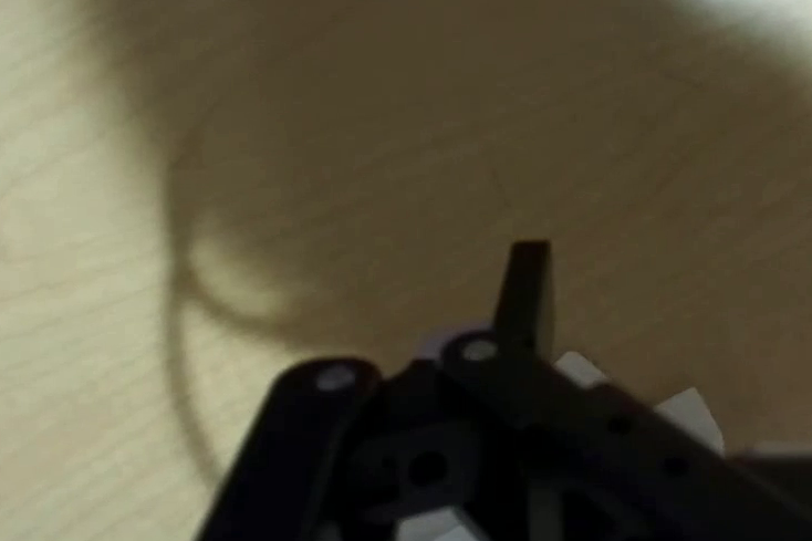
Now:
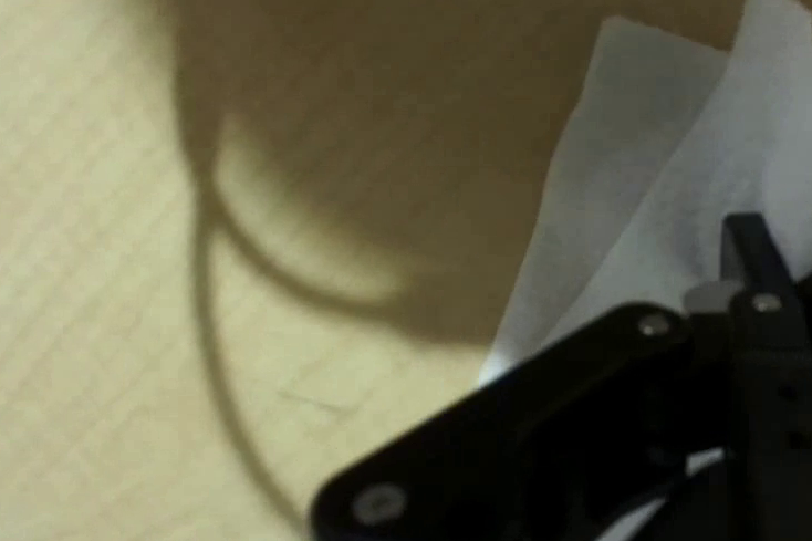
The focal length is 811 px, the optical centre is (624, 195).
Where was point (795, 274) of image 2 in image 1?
on the gripper
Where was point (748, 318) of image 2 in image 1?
on the gripper
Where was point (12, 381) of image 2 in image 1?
out of view
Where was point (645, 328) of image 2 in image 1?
on the gripper
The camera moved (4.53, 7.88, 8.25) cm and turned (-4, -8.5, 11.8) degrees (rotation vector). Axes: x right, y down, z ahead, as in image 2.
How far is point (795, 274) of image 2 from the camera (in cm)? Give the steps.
Match in image 1: it moves with the camera, so can't triangulate
Depth ≈ 14.4 cm
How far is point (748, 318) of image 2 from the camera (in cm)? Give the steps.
Match in image 1: it moves with the camera, so can't triangulate
Depth ≈ 12.4 cm
